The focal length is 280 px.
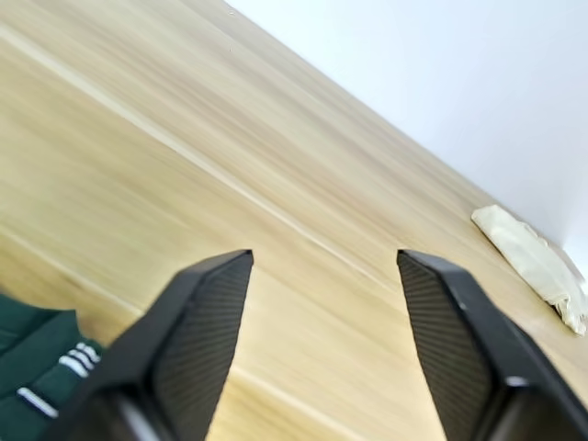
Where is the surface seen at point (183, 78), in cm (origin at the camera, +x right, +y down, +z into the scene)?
(-12.2, -16.8, 29.9)

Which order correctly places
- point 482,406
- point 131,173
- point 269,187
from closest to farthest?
point 482,406 < point 131,173 < point 269,187

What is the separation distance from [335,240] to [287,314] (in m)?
0.101

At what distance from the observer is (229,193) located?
232 mm

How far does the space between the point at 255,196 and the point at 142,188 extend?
8.9 centimetres

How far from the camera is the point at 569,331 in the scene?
406 millimetres

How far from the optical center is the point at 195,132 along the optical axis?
0.256m

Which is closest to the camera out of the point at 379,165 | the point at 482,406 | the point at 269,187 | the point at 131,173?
the point at 482,406

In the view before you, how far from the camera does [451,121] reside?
52.6cm

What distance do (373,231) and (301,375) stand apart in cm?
18.6

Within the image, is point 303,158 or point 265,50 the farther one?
point 265,50

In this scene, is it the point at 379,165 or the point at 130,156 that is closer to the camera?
the point at 130,156

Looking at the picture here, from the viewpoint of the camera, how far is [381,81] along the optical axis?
1.703ft

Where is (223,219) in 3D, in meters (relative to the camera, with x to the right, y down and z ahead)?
(-0.056, -0.012, 0.212)

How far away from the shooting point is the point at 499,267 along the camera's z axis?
422 millimetres

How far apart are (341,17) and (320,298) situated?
49.8 centimetres

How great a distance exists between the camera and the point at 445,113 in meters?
0.522

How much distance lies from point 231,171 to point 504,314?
228 mm

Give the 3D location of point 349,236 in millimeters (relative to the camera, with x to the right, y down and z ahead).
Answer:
(53, 1, 281)

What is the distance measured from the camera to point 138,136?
0.711 ft

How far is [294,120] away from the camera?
1.241ft

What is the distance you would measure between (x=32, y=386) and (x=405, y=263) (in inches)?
5.59

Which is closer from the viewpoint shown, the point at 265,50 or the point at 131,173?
the point at 131,173
